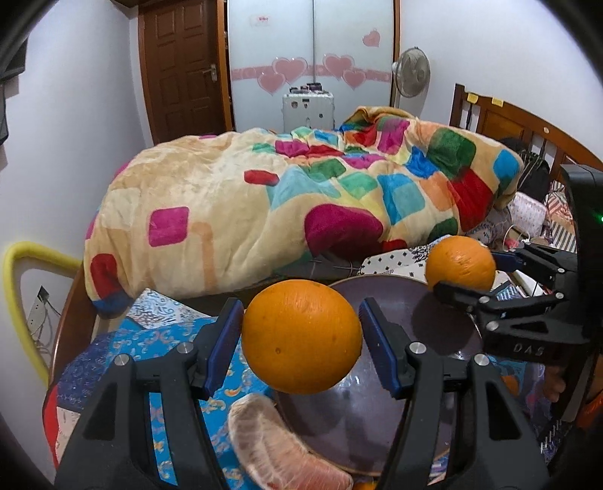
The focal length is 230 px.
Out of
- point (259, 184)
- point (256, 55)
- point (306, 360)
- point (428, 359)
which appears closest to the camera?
point (428, 359)

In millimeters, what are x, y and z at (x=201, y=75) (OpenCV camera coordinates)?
(-1007, -1661, 1696)

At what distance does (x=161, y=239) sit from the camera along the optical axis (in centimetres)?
38.3

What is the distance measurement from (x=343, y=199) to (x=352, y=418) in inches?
15.18

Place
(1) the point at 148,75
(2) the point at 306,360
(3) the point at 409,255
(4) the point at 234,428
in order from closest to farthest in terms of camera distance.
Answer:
(2) the point at 306,360 → (4) the point at 234,428 → (3) the point at 409,255 → (1) the point at 148,75

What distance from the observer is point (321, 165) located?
1.997 ft

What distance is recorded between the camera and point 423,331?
0.192 metres

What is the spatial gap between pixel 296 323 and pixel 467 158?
0.665m

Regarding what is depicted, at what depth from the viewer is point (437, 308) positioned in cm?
20.1

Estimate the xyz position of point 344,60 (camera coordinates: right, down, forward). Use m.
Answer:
(0.351, -1.532, 1.472)

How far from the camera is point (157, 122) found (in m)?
1.864

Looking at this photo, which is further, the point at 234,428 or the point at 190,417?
the point at 234,428

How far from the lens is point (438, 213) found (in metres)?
0.463

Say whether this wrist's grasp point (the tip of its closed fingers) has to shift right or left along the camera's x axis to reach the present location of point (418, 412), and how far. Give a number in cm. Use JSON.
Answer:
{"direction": "right", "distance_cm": 3.1}

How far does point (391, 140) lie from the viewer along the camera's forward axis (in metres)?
0.733

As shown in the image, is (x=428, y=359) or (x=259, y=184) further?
(x=259, y=184)

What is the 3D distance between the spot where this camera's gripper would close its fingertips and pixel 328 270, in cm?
33.1

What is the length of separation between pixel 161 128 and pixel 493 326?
108.17 inches

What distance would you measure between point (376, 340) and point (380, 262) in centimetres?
29.4

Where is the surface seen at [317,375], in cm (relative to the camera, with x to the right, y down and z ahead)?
(0.6, 5.5, 8.5)

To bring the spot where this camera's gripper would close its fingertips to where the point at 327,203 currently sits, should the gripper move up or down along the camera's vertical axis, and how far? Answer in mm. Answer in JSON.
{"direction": "up", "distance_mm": 102}

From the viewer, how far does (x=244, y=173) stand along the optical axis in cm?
51.3

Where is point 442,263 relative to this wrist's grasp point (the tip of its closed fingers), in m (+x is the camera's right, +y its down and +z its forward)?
(0.109, -0.019, 0.026)

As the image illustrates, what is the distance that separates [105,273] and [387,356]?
0.565 meters

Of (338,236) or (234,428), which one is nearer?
(234,428)

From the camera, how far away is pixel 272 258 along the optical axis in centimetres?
37.6

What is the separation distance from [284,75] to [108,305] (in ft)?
6.170
